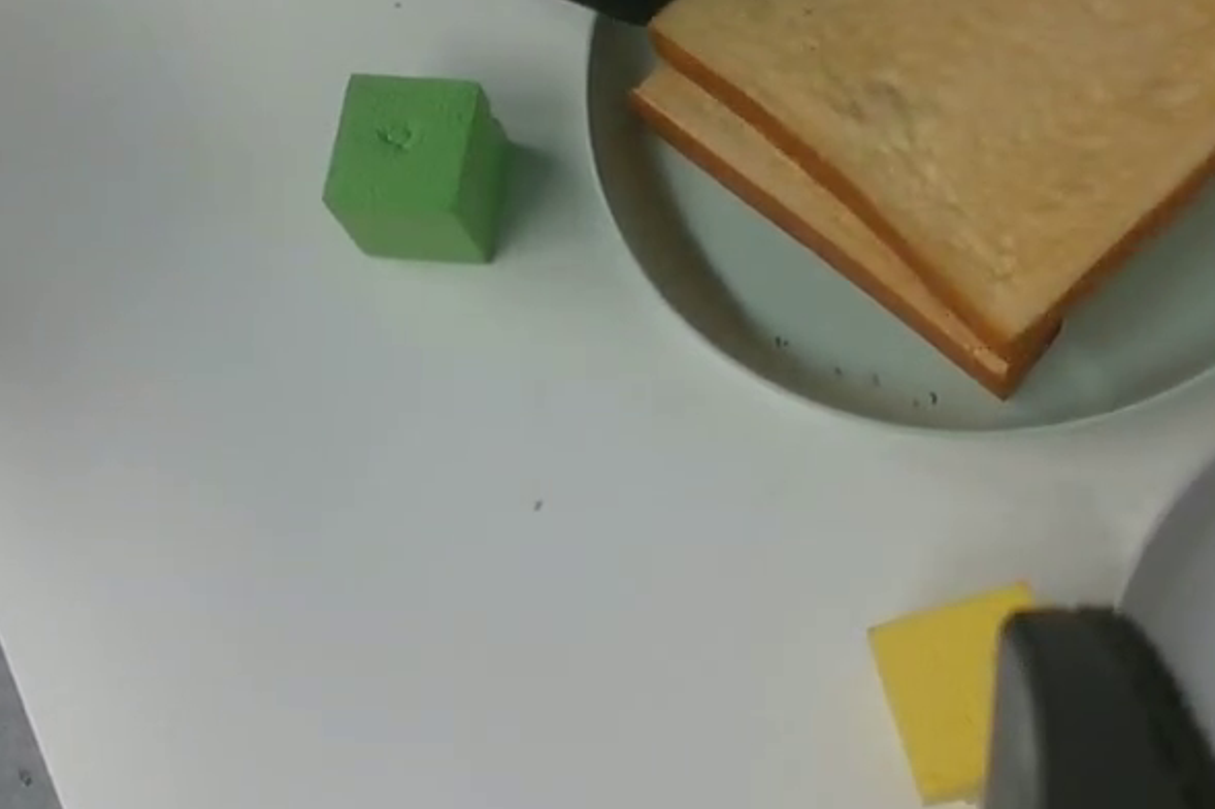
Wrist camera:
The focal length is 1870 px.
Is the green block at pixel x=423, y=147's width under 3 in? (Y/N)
Y

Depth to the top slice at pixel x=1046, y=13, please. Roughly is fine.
16 in

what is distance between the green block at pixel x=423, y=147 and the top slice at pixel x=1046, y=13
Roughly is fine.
6 in

